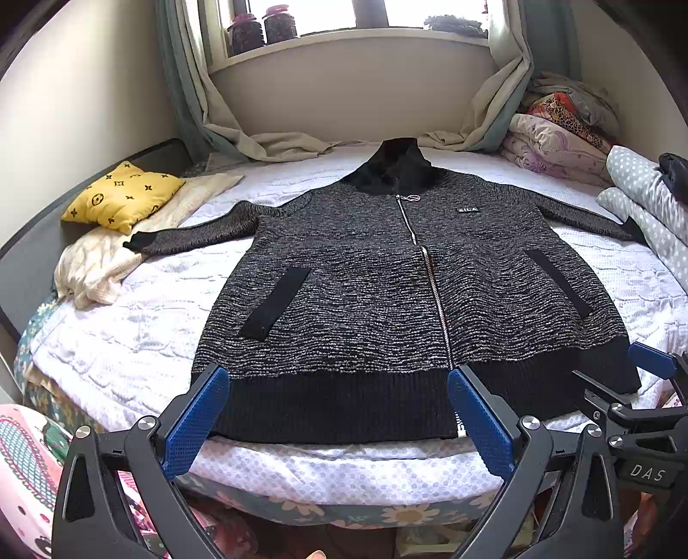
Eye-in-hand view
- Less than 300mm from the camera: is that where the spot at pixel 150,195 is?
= No.
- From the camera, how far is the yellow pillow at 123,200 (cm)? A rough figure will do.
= 53
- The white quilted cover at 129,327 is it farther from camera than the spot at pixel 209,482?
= Yes.
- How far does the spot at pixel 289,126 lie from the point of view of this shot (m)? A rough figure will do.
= 0.99
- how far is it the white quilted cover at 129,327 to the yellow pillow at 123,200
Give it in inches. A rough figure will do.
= 19
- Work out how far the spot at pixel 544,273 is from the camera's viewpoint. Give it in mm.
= 250
